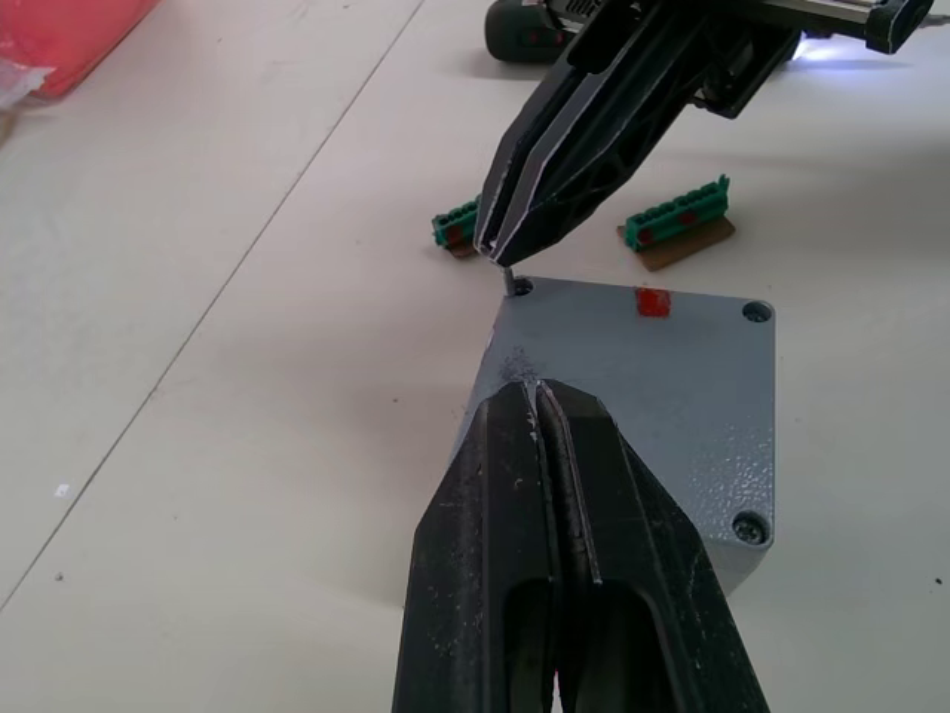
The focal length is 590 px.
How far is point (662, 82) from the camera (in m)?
0.137
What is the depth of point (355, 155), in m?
0.331
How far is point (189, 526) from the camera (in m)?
0.212
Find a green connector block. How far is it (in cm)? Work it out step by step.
Location: (704, 204)
Endpoints: (626, 240), (727, 193)
Size in pixels = √((727 - 626)² + (240 - 193)²) = 111 px
Actual size ≈ 4.8 cm
Distance = focal length · actual size / size in pixels = 590 · 4.8 / 111 = 25.5 cm
